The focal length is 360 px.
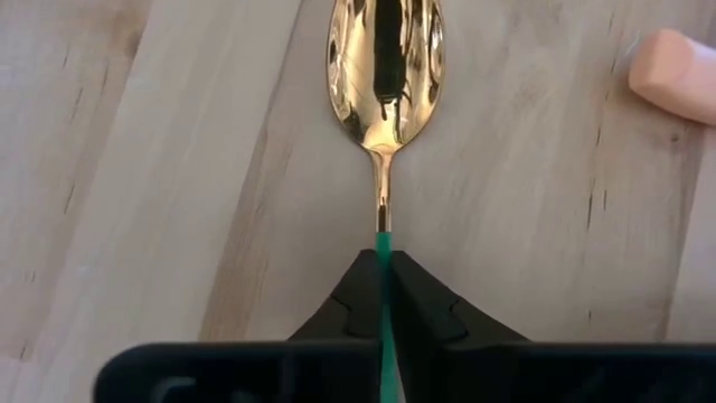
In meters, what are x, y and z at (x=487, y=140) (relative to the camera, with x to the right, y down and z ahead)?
(0.040, -0.019, 0.111)

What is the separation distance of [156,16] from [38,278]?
8.8 cm

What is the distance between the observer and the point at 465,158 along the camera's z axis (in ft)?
0.364

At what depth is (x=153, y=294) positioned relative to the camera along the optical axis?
0.108 meters

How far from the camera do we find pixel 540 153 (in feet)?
0.365

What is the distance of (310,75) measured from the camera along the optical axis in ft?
0.368

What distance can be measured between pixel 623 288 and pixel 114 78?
170 millimetres

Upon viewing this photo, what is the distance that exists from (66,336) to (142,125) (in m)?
0.067

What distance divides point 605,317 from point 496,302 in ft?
0.112

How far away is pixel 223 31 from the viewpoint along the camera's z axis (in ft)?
0.370

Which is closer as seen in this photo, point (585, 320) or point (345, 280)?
point (345, 280)

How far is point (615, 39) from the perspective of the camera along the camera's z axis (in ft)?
0.372

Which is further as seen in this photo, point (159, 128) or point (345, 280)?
point (159, 128)

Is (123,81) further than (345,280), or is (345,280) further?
(123,81)

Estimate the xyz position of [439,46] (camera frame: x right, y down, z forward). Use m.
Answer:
(0.025, -0.047, 0.108)

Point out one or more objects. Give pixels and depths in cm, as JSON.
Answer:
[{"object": "gold spoon", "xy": [384, 57], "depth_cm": 10.6}]

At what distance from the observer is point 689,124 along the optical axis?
11.3 centimetres

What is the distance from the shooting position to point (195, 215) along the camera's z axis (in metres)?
0.110
